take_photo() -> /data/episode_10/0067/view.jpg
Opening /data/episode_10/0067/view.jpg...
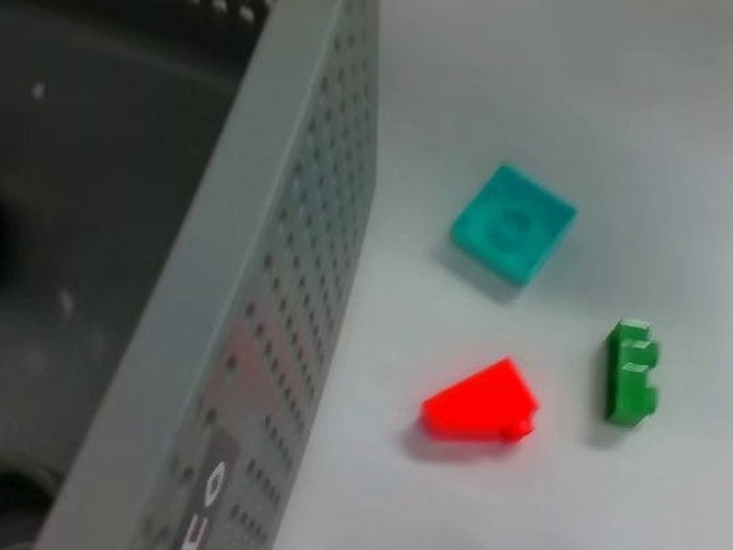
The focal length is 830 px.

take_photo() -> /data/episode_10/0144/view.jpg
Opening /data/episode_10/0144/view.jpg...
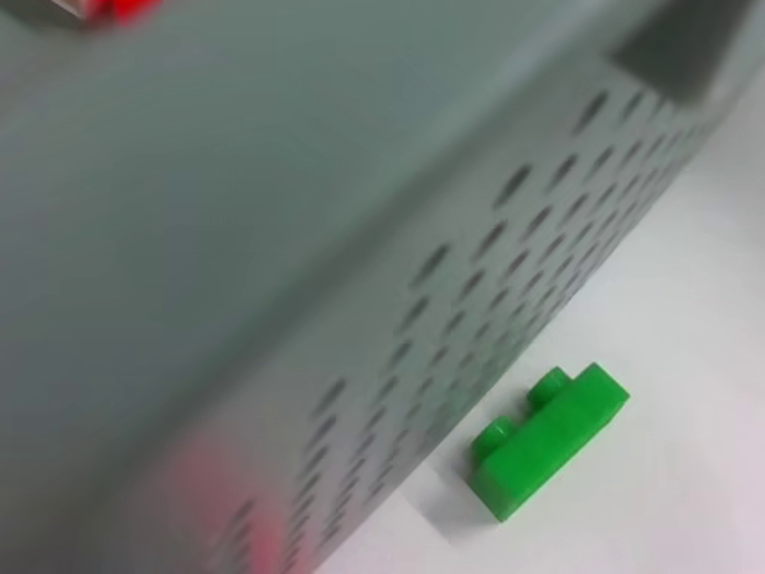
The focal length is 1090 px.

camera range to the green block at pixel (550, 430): 20.8 cm
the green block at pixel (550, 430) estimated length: 3.4 cm
